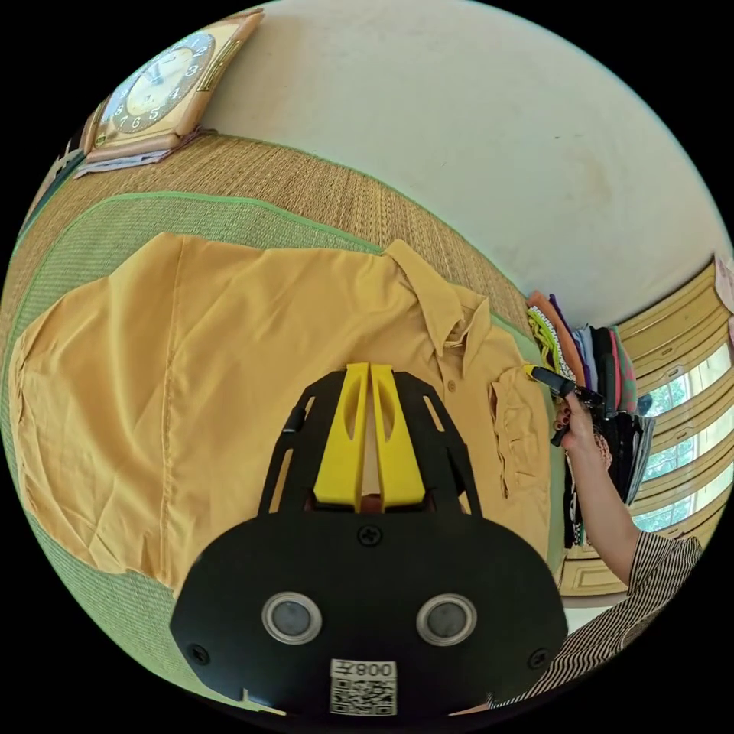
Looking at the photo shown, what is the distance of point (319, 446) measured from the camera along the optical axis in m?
0.078

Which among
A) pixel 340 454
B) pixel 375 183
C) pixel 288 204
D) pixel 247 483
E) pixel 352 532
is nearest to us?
pixel 352 532

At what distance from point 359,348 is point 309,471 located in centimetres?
18.0

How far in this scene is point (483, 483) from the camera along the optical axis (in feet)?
0.948

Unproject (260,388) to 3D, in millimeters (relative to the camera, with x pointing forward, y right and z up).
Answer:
(179, -99, -13)

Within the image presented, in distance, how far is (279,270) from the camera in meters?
0.216

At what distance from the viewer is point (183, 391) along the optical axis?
0.461ft

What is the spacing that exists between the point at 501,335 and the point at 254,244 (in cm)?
48.3

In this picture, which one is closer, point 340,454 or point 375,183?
point 340,454

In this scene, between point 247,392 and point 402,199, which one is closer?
point 247,392

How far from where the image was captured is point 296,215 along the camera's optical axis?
0.874 ft

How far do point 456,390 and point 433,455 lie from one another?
0.264m

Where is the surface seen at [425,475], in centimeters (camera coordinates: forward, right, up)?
(6.8, 1.9, -3.5)

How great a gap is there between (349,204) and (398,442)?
44.7cm

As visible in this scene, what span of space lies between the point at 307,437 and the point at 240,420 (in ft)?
0.390

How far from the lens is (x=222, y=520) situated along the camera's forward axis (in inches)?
4.72

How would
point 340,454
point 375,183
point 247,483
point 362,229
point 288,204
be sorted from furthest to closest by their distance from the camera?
point 375,183
point 362,229
point 288,204
point 247,483
point 340,454

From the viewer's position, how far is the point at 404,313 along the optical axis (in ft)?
0.906

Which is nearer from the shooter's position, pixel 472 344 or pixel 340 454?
pixel 340 454

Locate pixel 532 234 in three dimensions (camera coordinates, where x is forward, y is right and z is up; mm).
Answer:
(531, 571, 492)

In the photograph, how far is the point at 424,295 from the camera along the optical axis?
0.283m

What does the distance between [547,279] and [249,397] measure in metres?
1.147

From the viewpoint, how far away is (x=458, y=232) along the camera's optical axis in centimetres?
58.3
